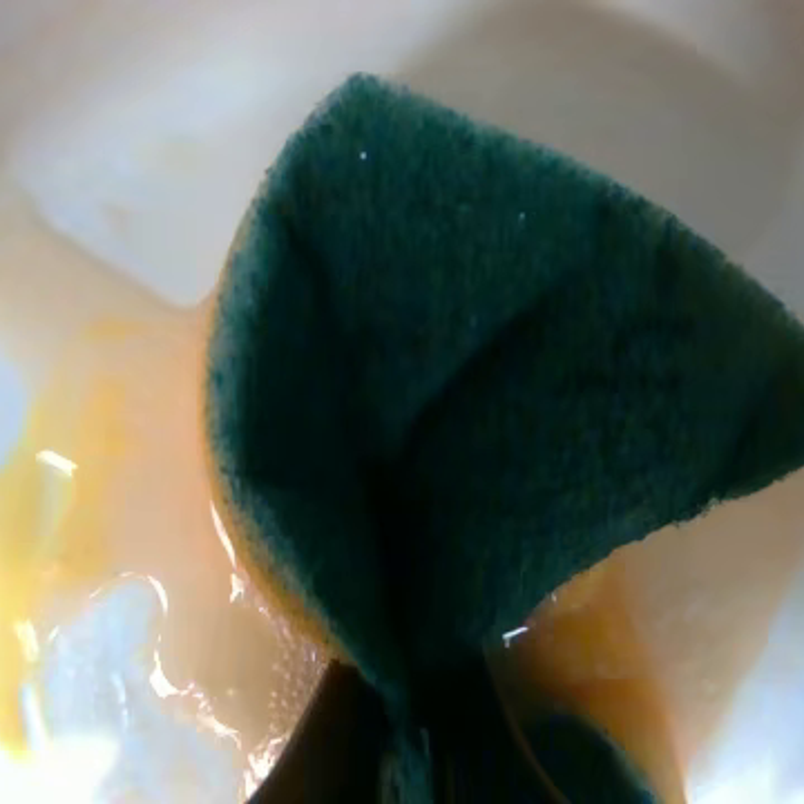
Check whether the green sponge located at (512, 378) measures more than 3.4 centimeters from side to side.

Yes

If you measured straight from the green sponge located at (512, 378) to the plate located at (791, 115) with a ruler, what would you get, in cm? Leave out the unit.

5.4

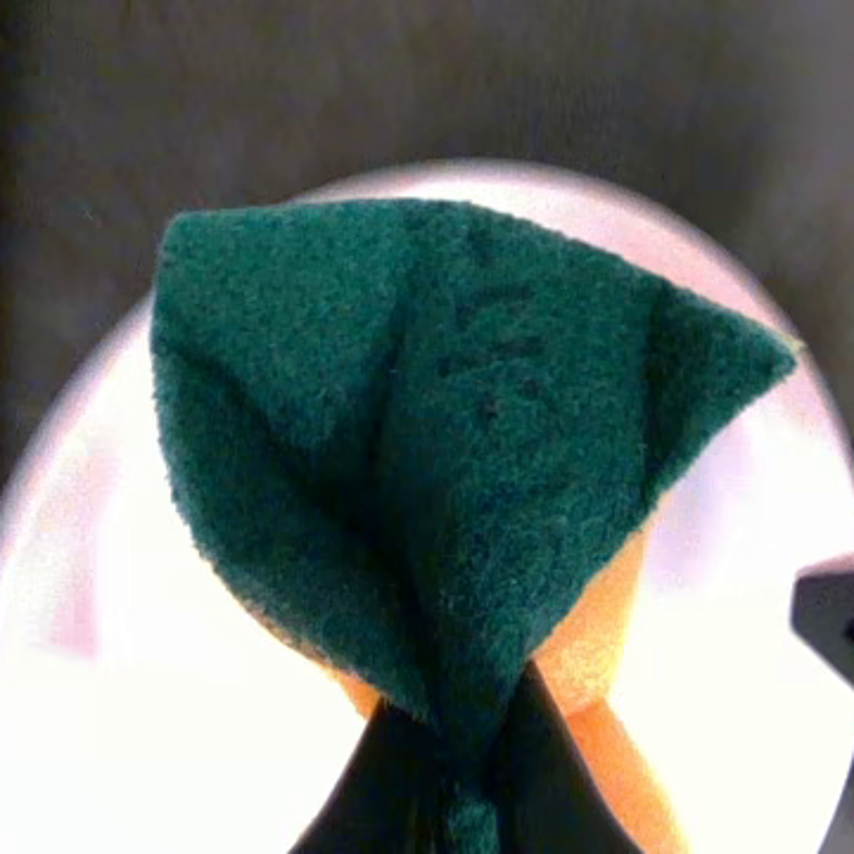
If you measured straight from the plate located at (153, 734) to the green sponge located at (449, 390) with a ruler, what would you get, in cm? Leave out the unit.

9.7

